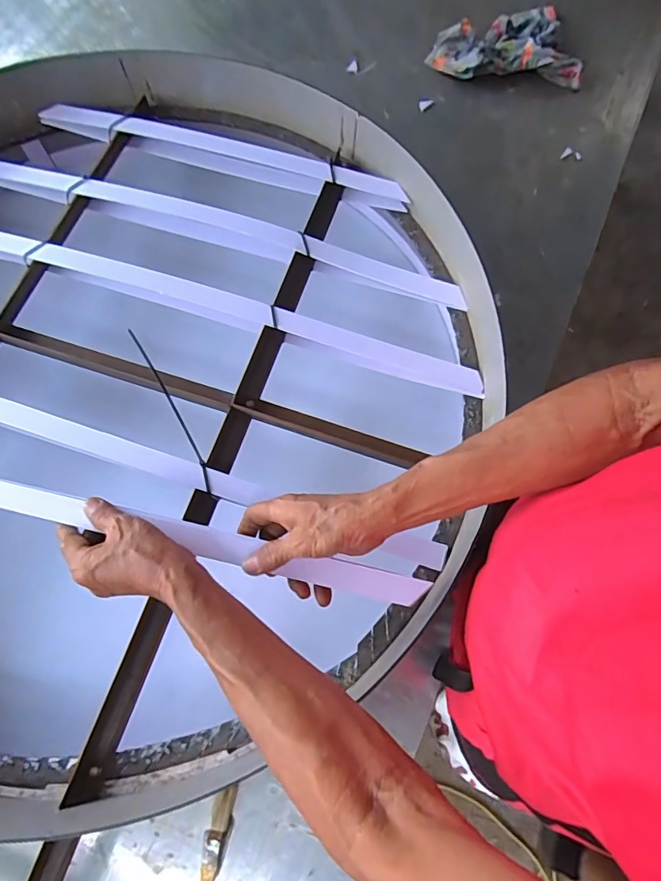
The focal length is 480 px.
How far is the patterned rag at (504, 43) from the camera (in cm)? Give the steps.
Opposite edges: (426, 56), (582, 70)
Actual size: about 28.2 cm
Size in pixels = sqrt((582 - 426)^2 + (70 - 56)^2) = 157 px
Depth = focal length * actual size / size in pixels = 480 * 28.2 / 157 = 86.2 cm
